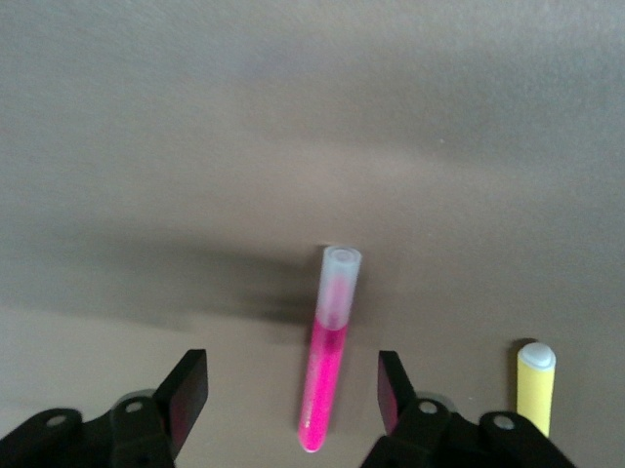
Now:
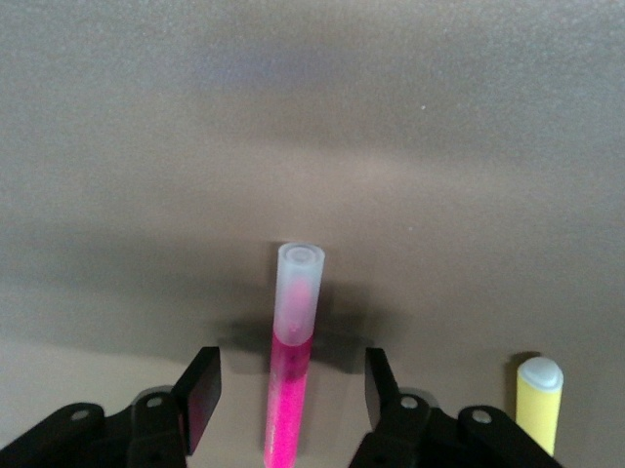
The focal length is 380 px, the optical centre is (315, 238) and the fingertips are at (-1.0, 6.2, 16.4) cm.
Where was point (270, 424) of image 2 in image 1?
[306, 400]
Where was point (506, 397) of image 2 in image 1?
[508, 377]
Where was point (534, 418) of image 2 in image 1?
[532, 394]
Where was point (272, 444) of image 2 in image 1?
[309, 418]
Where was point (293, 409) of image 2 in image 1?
[328, 385]
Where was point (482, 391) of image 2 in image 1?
[487, 372]
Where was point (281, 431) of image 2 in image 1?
[317, 407]
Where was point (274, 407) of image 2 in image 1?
[313, 383]
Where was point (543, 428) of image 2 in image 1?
[540, 403]
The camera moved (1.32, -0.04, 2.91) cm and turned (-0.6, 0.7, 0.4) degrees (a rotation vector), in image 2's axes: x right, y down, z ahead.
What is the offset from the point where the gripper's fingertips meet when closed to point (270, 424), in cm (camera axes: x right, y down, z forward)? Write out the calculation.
Same point in image 1: (306, 400)
Lens distortion: small
Without the rotation = (306, 400) rotated by (0.6, -0.7, -0.4) degrees = (303, 395)
Parallax in x = 303 − 270 = 33 px
Pixels from centre = 303 − 315 = -12 px
Depth = (focal length × move right − pixels from centre × move ahead) / parallax = (380 × 1.32 − (-12) × 2.91) / 33 = (501.6 − (-34.92)) / 33 = 536.52 / 33 = 16.3 cm
Right of the camera = (x − centre x) × depth / focal length = (270 − 315) × 16.3 / 380 = -1.9 cm
Down from the camera = (y − centre y) × depth / focal length = (424 − 238) × 16.3 / 380 = 8.0 cm
From the fingertips = (right, down, depth) − fingertips = (-1.9, 8.0, 16.3) − (-1.0, 6.2, 16.4) = (-0.9, 1.8, -0.1) cm
Would closing now pinch that exact spot? no
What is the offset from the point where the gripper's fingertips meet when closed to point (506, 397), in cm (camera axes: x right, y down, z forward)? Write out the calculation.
Same point in image 1: (508, 377)
Lens distortion: small
Without the rotation = (508, 377) rotated by (0.6, -0.7, -0.4) degrees = (502, 370)
Parallax in y = 370 − 397 = -27 px
Pixels from centre = 370 − 238 = 132 px
Depth = (focal length × move down − pixels from centre × move ahead) / parallax = (380 × (-0.04) − 132 × 2.91) / (-27) = (-15.2 − 384.12) / (-27) = -399.32 / (-27) = 14.8 cm
Right of the camera = (x − centre x) × depth / focal length = (506 − 315) × 14.8 / 380 = 7.4 cm
Down from the camera = (y − centre y) × depth / focal length = (397 − 238) × 14.8 / 380 = 6.2 cm
From the fingertips = (right, down, depth) − fingertips = (7.4, 6.2, 14.8) − (-1.0, 6.2, 16.4) = (8.4, 0.0, -1.6) cm
Would closing now pinch that exact spot? no
